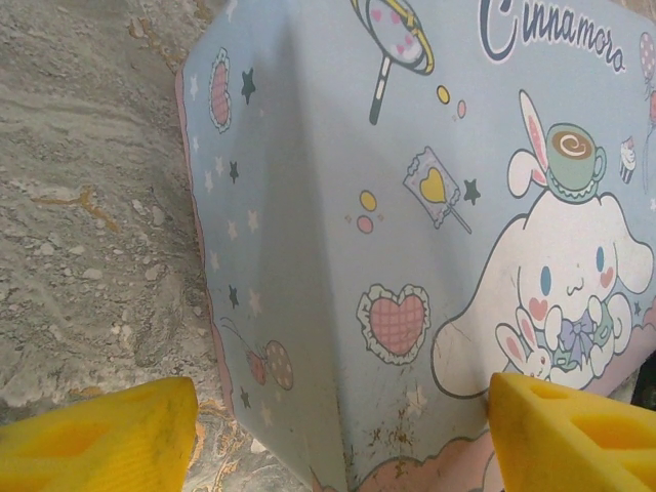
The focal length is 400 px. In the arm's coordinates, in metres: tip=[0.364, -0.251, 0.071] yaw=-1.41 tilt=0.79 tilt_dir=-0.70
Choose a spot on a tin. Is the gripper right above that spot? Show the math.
Tin: pixel (410, 205)
Spot straight below the gripper: (338, 397)
Offset right in the picture ~ 0.001 m
Offset up in the picture ~ 0.042 m
Picture right, in the arm's axes = (cos(yaw), sin(yaw)) = (cos(-1.41), sin(-1.41)) = (0.160, -0.987)
Picture up, in the arm's axes = (-sin(yaw), cos(yaw)) = (0.987, 0.160)
Move = offset right * picture right + offset up * picture up = 0.001 * (0.160, -0.987) + 0.042 * (0.987, 0.160) = (0.042, 0.006) m
Target = tip + move = (0.364, -0.251) + (0.042, 0.006) = (0.406, -0.245) m
Distance to move = sqrt(0.042**2 + 0.006**2) = 0.042 m
Lined up (within 0.02 m)? 0.042 >= 0.02, so no
